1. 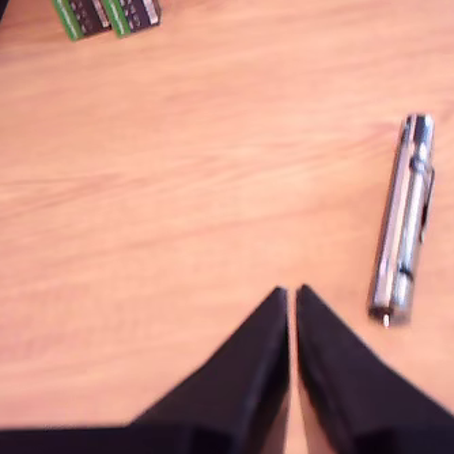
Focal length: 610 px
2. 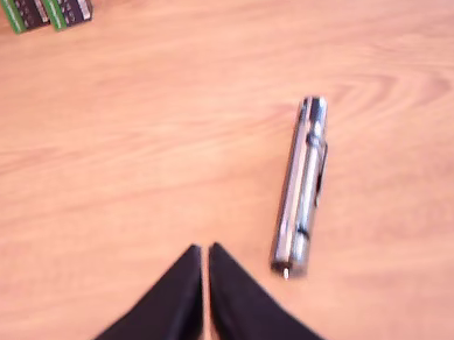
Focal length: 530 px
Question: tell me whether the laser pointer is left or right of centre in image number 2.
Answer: right

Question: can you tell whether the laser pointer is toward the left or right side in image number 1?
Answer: right

